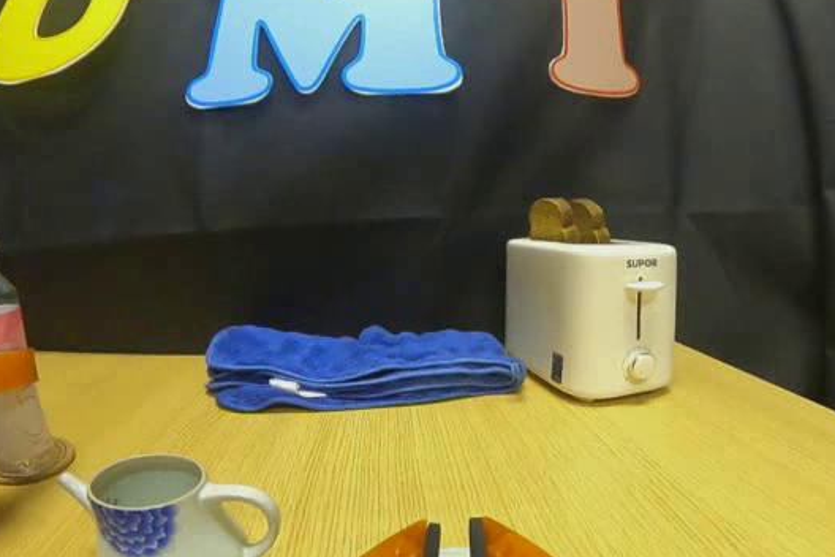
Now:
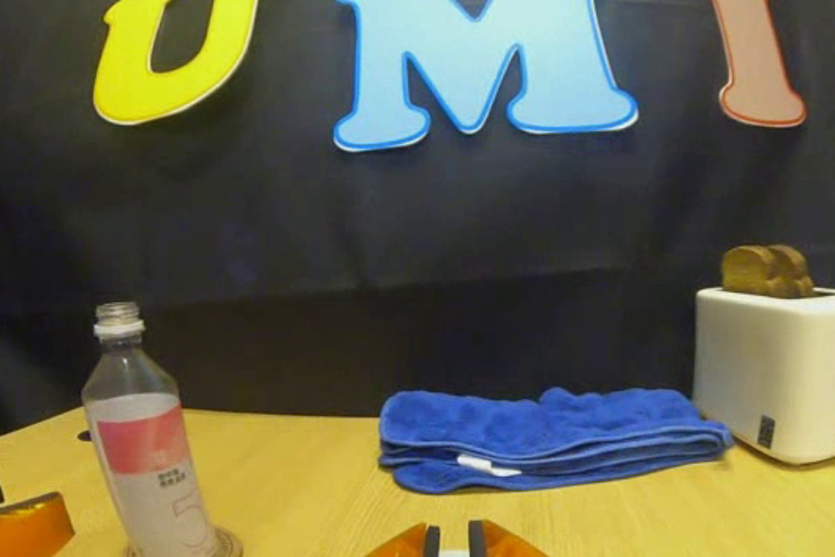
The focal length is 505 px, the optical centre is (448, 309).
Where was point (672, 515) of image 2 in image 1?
[452, 430]
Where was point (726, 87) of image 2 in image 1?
[558, 59]
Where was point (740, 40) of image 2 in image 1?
[581, 16]
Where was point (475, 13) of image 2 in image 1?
out of view
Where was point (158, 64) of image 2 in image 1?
[44, 29]
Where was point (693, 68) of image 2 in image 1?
[528, 41]
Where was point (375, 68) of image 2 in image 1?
[231, 35]
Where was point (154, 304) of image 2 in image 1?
[18, 247]
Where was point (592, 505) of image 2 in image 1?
[381, 422]
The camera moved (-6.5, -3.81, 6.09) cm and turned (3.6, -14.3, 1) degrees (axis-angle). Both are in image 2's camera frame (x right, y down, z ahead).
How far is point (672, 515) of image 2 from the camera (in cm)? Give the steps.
Same point in image 1: (452, 430)
Lens distortion: too large to triangulate
Depth by eye ~ 33.0 cm
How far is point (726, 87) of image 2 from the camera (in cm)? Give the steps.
Same point in image 1: (558, 59)
Lens distortion: too large to triangulate
Depth by eye ~ 55.3 cm
